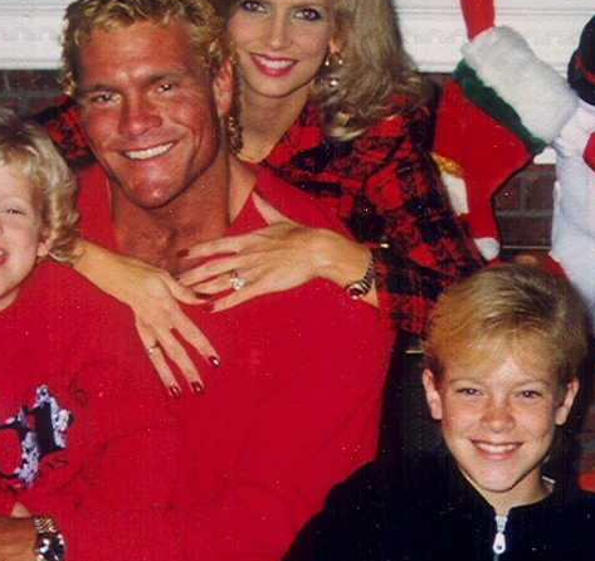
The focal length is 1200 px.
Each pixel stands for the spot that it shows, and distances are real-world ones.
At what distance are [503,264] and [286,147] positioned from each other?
1.62ft

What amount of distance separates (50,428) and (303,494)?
371 mm

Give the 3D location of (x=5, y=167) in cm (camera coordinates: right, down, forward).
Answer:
(-41, -16, 167)

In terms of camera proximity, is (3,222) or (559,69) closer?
(3,222)

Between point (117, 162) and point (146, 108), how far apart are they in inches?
3.8

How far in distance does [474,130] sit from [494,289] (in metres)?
1.03

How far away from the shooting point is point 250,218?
185cm

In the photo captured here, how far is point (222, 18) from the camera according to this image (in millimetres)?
1908

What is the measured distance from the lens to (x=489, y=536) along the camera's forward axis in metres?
1.60

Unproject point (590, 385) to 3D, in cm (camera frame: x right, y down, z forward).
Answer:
(69, 25, 285)

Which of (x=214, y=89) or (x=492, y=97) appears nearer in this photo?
(x=214, y=89)

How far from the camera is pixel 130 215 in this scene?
184cm

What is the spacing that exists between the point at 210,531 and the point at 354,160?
2.30 ft

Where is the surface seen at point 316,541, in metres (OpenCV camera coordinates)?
(0.03, 0.35, 1.60)

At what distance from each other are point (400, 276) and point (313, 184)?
0.29 m

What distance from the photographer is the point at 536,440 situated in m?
1.61

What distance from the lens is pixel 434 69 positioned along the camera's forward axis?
8.85ft

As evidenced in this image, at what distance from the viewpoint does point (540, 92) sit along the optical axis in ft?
8.42

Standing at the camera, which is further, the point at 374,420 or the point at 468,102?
the point at 468,102

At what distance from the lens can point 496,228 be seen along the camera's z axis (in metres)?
2.67

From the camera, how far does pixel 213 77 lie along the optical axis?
180cm
